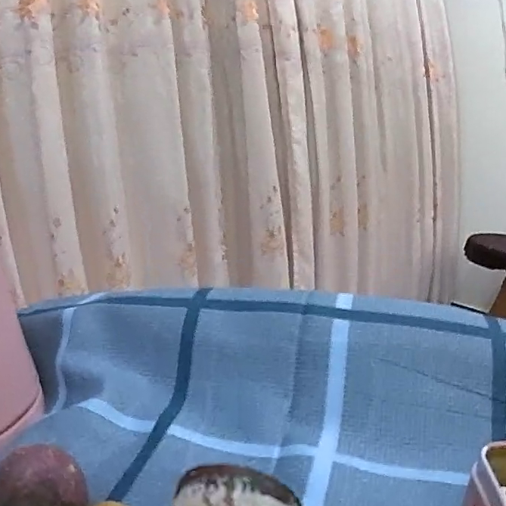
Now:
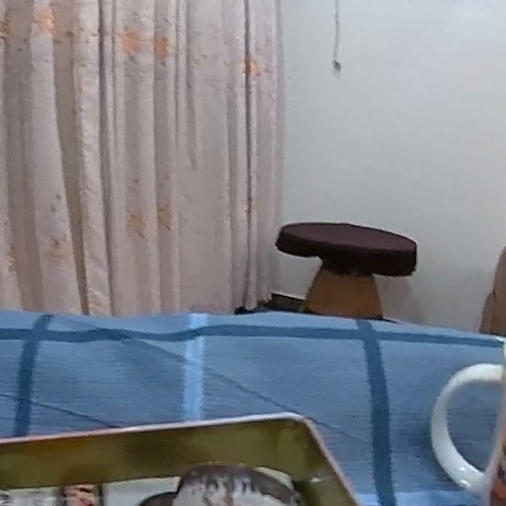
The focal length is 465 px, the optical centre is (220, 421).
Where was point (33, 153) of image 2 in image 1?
[247, 142]
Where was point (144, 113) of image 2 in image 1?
[343, 111]
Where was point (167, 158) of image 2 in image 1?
[364, 158]
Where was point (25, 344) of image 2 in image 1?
[491, 343]
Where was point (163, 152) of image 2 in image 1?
[360, 152]
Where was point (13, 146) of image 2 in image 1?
[225, 133]
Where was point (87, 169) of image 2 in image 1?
[297, 163]
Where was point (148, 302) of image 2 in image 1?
hidden
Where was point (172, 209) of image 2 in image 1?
[368, 210]
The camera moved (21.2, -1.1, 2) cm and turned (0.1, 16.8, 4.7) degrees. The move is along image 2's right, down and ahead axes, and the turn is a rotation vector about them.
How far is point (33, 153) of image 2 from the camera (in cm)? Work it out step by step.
Same point in image 1: (247, 142)
Lens distortion: too large to triangulate
Estimated depth ≈ 109.2 cm
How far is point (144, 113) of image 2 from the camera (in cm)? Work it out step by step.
Same point in image 1: (343, 111)
Lens distortion: too large to triangulate
Estimated depth ≈ 138.1 cm
